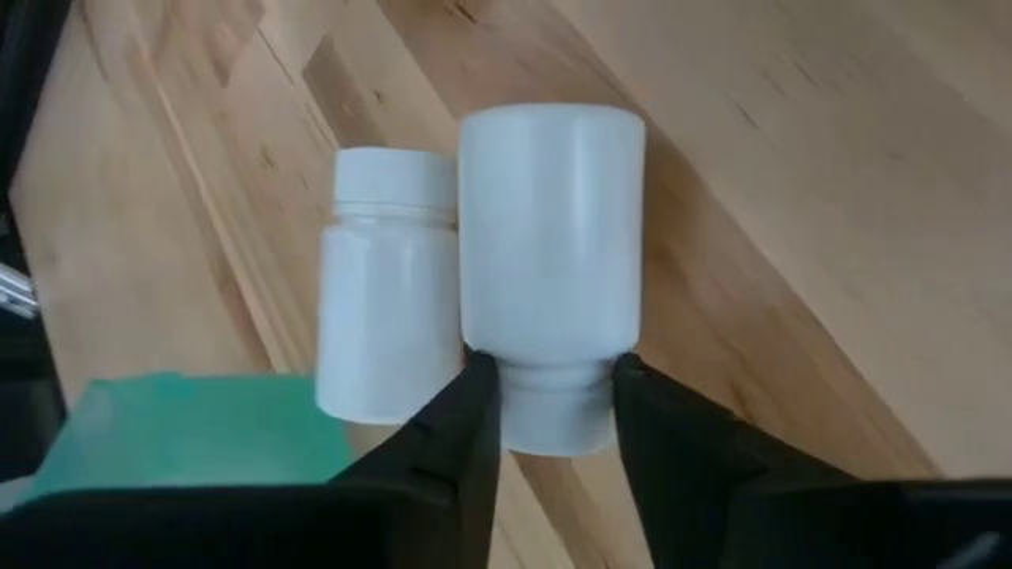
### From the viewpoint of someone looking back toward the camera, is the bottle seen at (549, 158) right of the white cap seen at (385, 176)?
No

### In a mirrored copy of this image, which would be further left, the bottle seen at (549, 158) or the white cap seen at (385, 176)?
The bottle

